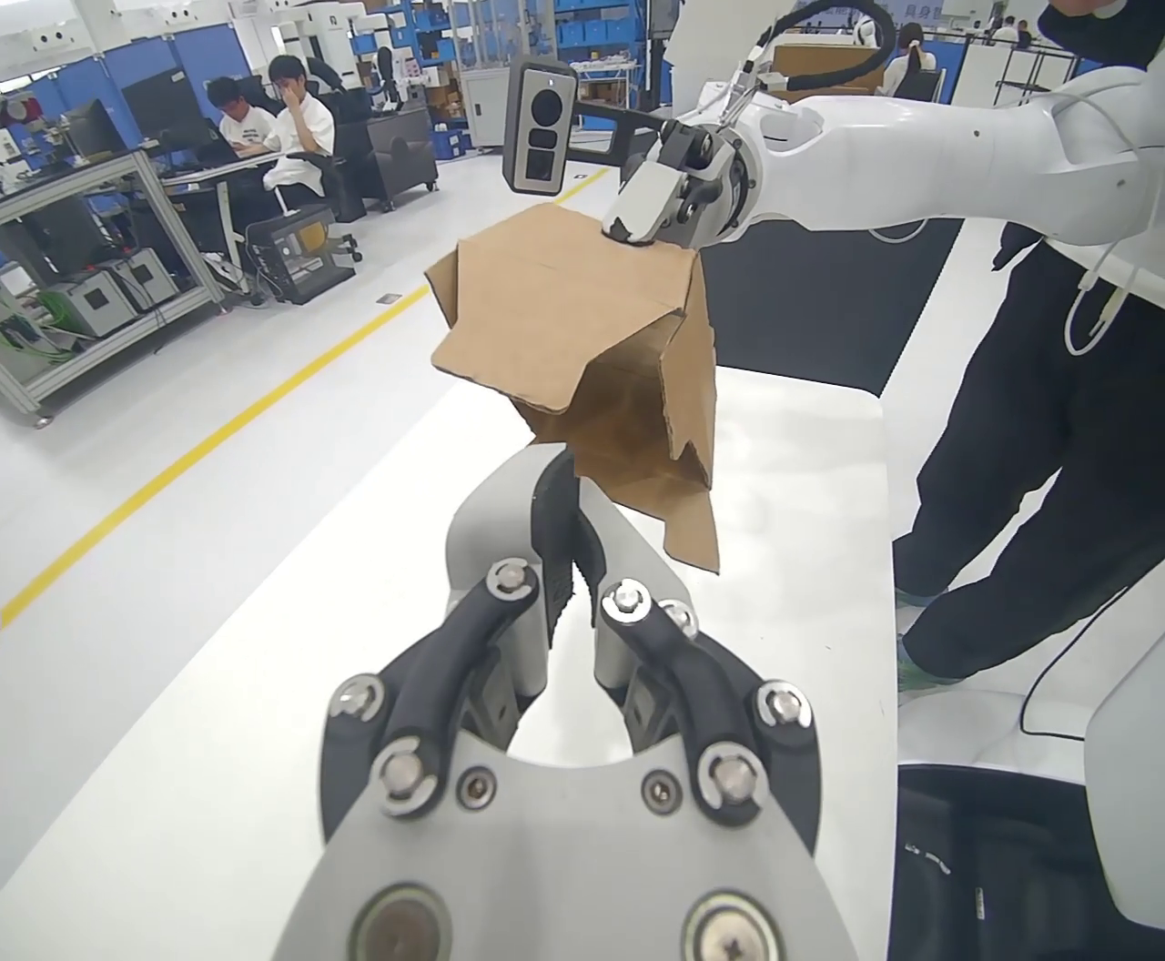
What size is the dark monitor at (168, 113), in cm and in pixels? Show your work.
True size ≈ 37.0 cm
Opposite edges: (151, 77), (185, 150)
Size in the image = sqrt((185 - 151)^2 + (150 - 77)^2) = 81 px
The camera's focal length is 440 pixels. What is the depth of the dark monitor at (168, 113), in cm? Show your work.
Depth = focal length * true size / size in the image = 440 * 37.0 / 81 = 201.0 cm
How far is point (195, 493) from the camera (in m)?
1.52
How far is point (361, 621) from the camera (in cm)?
42.2
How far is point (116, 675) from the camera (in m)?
1.08
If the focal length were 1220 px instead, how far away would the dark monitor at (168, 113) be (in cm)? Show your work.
Depth = focal length * true size / size in the image = 1220 * 37.0 / 81 = 557.3 cm
